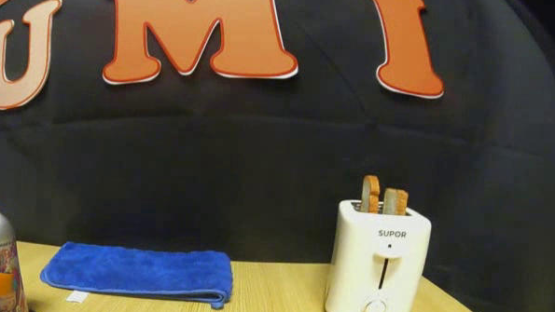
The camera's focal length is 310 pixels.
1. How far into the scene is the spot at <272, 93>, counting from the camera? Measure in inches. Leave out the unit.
20.7
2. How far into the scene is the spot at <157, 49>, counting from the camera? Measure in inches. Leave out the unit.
20.0
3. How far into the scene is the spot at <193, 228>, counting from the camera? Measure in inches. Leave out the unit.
20.9
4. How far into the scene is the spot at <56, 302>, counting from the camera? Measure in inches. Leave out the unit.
10.8
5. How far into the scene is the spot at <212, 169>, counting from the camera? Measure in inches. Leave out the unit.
20.8
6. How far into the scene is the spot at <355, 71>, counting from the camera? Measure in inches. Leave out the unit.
20.7
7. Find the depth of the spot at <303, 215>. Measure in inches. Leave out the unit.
21.5
